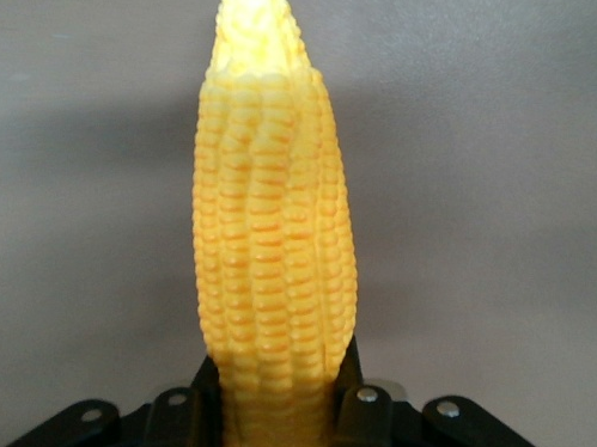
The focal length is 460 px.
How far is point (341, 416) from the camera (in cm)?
10.8
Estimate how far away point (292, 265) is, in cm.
12.2
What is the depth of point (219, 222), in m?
0.12
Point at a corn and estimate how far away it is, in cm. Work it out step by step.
Location: (274, 261)
Endpoints: (194, 221), (347, 209)
Span in pixels = sqrt((347 - 194)^2 + (221 - 209)^2) = 153 px
Real span ≈ 4.3 cm
Depth = focal length * real span / span in pixels = 460 * 4.3 / 153 = 12.9 cm
